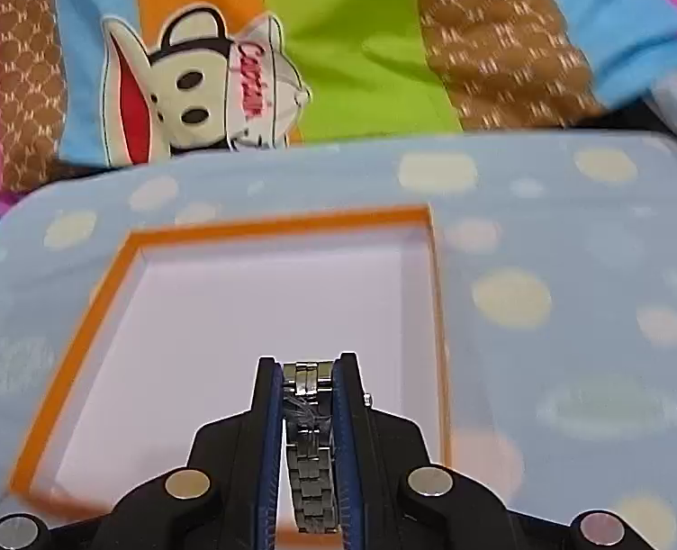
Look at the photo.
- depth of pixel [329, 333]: 0.317 metres.
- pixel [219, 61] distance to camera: 0.516 metres.
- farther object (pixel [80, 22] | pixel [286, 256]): Pixel [80, 22].
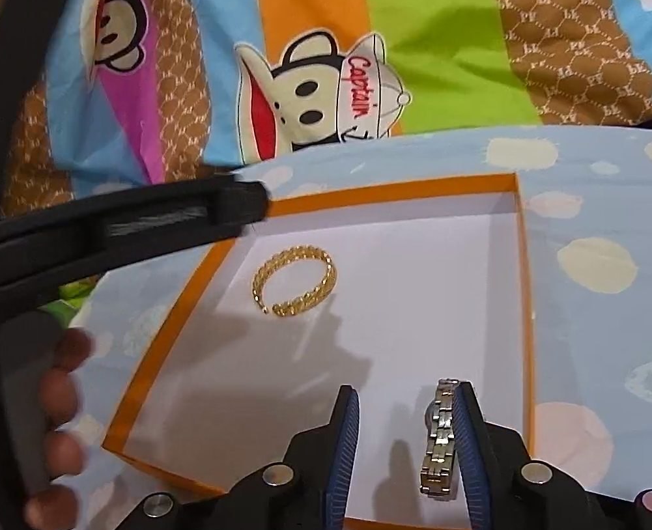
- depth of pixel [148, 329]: 0.298 metres.
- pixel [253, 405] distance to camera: 0.205 metres.
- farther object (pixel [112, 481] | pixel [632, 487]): Pixel [112, 481].
